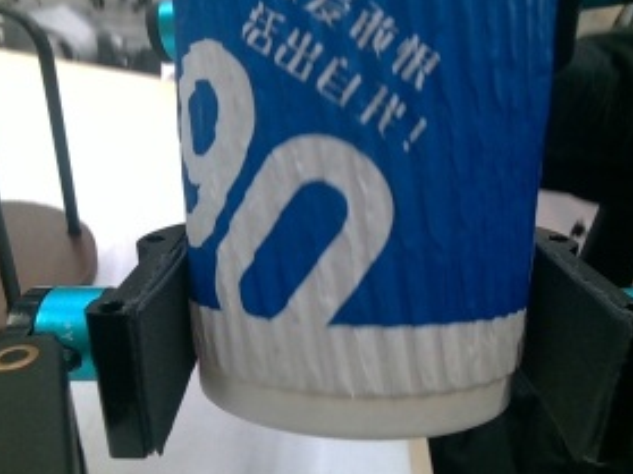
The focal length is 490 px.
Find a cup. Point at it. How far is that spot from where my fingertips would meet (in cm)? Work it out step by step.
Where the fingertips would meet: pixel (348, 284), depth: about 11.4 cm
Cup: pixel (359, 207), depth: about 7.3 cm
Ahead = object depth - fingertip depth = 7.3 - 11.4 = -4.1 cm
Right of the fingertips: about -0.2 cm
Down from the fingertips: about -1.4 cm
Straight-line distance = sqrt(ahead^2 + right^2 + down^2) = sqrt((-4.1)^2 + (-0.2)^2 + (-1.4)^2) = 4.3 cm
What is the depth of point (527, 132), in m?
0.088
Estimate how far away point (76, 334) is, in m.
0.077
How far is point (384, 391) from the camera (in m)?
0.079
